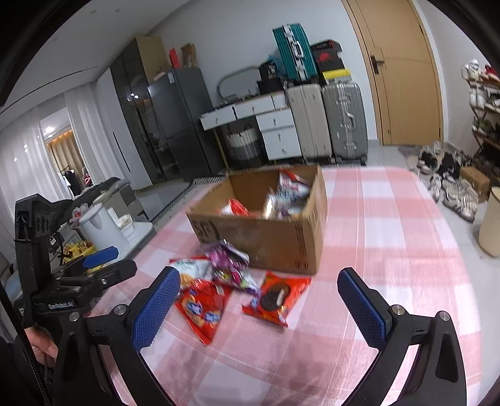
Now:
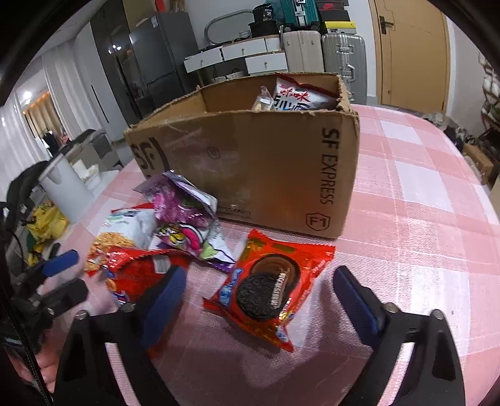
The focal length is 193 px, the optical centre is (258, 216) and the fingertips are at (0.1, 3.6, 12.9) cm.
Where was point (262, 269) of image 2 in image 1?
[273, 289]
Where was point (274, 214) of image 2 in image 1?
[279, 263]
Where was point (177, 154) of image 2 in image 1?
[224, 230]
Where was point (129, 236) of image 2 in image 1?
[192, 275]
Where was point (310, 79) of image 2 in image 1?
[300, 172]
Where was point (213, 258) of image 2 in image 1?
[247, 287]
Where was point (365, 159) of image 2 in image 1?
[342, 220]
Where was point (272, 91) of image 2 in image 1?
[277, 185]
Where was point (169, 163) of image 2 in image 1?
[220, 235]
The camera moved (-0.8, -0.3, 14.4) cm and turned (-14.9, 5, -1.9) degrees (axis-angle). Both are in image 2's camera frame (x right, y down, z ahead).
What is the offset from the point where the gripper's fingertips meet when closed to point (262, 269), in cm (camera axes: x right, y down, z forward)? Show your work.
Same point in image 1: (273, 289)
Lens distortion: too large to triangulate
Estimated depth ≈ 12.4 cm
Right of the camera = (x - centre x) × depth / focal length = (262 - 258) × 12.4 / 193 = 0.3 cm
Down from the camera = (y - centre y) × depth / focal length = (269 - 216) × 12.4 / 193 = 3.4 cm
Offset = (right, down, depth) - fingertips = (0.3, 3.4, 12.4) - (0.1, 3.6, 12.9) = (0.2, -0.2, -0.5) cm
Between the fingers? yes
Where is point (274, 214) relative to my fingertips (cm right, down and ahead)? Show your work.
Same point in image 1: (279, 263)
Lens distortion: small
With the camera's turn undone = (279, 263) rotated by (14.9, -5, 1.9) degrees = (261, 212)
Disparity in x = 261 - 274 = -13 px
Pixels from centre = 261 - 258 = 3 px
Depth = (focal length × move right - pixels from centre × move ahead) / disparity = (193 × (-0.8) - 3 × 14.4) / (-13) = (-154.4 - 43.2) / (-13) = -197.6 / (-13) = 15.2 cm
Right of the camera = (x - centre x) × depth / focal length = (274 - 258) × 15.2 / 193 = 1.3 cm
Down from the camera = (y - centre y) × depth / focal length = (214 - 216) × 15.2 / 193 = -0.2 cm
Offset = (right, down, depth) - fingertips = (1.3, -0.2, 15.2) - (0.1, 3.6, 12.9) = (1.2, -3.8, 2.3) cm
Between the fingers? no
